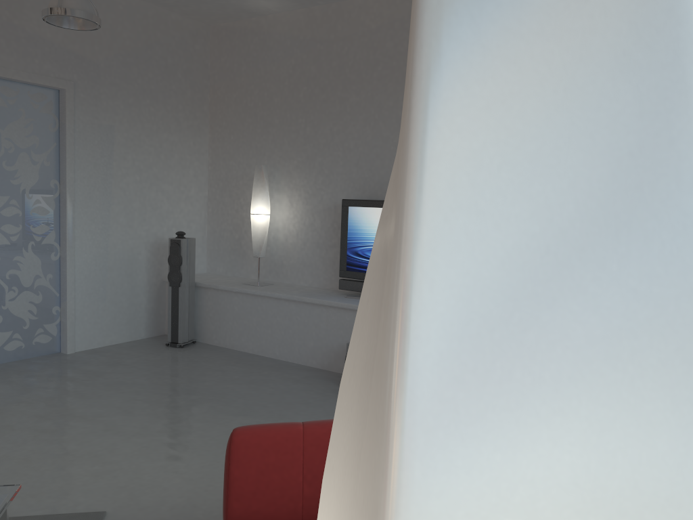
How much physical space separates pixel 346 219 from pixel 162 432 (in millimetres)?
2643

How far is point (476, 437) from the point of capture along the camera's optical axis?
0.92 ft

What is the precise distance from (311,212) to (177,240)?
138 cm

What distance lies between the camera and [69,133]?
18.2ft

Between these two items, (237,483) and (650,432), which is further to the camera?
(237,483)

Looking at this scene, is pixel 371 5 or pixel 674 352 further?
pixel 371 5

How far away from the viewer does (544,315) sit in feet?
0.94

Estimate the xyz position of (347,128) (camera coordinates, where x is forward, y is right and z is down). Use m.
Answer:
(5.94, 0.01, -1.30)

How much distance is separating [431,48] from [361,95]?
226 inches

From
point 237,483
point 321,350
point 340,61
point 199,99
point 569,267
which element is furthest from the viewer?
point 199,99

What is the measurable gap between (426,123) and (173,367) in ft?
17.8

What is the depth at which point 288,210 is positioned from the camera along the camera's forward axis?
6405mm

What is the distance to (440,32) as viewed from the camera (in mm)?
300

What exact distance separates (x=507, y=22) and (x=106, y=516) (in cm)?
312

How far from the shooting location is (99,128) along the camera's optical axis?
5.82 metres

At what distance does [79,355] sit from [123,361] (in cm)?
51

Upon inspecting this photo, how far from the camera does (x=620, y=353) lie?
0.29m

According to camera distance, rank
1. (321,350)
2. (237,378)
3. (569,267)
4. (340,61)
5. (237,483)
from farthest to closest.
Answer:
(340,61) → (321,350) → (237,378) → (237,483) → (569,267)

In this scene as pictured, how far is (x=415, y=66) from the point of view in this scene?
301 millimetres

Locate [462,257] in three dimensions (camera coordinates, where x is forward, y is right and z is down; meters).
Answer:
(0.29, 0.06, 0.00)

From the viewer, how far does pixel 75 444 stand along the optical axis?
3.65 m

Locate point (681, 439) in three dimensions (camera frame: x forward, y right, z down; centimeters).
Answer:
(29, 16, 9)

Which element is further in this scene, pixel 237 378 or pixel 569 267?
pixel 237 378
